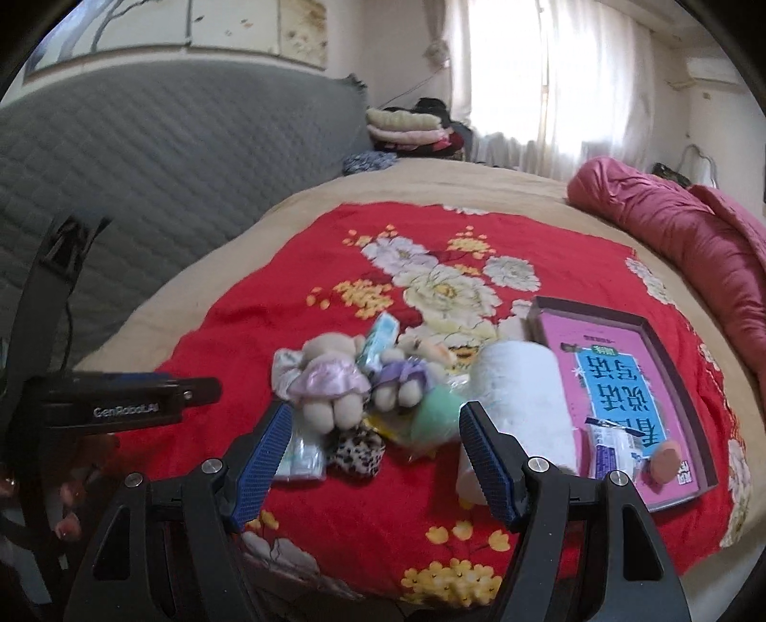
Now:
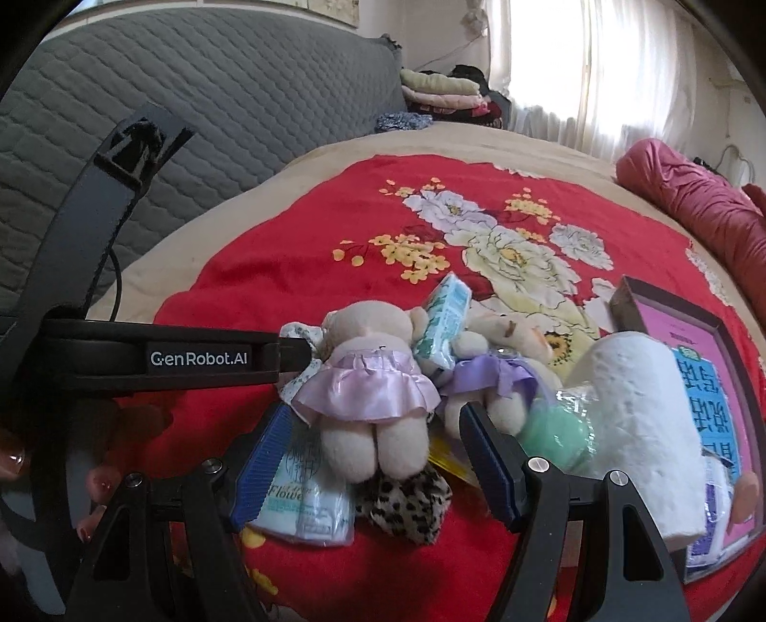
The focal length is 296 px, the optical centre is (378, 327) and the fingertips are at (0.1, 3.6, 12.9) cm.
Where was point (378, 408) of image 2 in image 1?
[332, 389]
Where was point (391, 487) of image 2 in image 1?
[346, 439]
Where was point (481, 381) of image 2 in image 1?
[393, 375]
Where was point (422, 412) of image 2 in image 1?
[357, 391]
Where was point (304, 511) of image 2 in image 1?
[294, 458]
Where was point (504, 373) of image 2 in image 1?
[405, 369]
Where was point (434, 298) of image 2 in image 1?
[372, 329]
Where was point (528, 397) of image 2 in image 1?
[423, 383]
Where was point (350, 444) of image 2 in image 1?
[319, 410]
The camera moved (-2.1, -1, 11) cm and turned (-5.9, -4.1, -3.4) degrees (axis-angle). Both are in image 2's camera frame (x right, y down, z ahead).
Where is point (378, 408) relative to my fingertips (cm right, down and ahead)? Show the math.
In image 1: (332, 389)
Lens distortion: small
Without the rotation = (332, 389) rotated by (5.9, 4.1, 3.4) degrees = (351, 355)
Parallax in y = 355 - 408 = -53 px
Pixels from centre = 355 - 327 = 28 px
Depth = (focal length * move down - pixels from centre * move ahead) / parallax = (296 * (-1) - 28 * 11) / (-53) = (-296 - 308) / (-53) = -604 / (-53) = 11.4 cm
Right of the camera = (x - centre x) * depth / focal length = (378 - 378) * 11.4 / 296 = 0.0 cm
Down from the camera = (y - centre y) * depth / focal length = (408 - 327) * 11.4 / 296 = 3.1 cm
Offset = (right, down, depth) - fingertips = (0.0, 3.1, 11.4) - (0.1, 3.6, 12.9) = (-0.1, -0.5, -1.5) cm
Between the fingers? yes
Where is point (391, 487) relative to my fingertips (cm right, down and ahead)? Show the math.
In image 1: (346, 439)
Lens distortion: large, but it mostly cancels out here
Without the rotation = (346, 439) rotated by (5.9, 4.1, 3.4) degrees = (363, 403)
Parallax in y = 403 - 487 = -84 px
Pixels from centre = 403 - 327 = 76 px
Depth = (focal length * move down - pixels from centre * move ahead) / parallax = (296 * (-1) - 76 * 11) / (-84) = (-296 - 836) / (-84) = -1132 / (-84) = 13.5 cm
Right of the camera: about 0.7 cm
Down from the camera: about 8.2 cm
Offset = (right, down, depth) - fingertips = (0.7, 8.2, 13.5) - (0.1, 3.6, 12.9) = (0.6, 4.6, 0.6) cm
Between the fingers? no
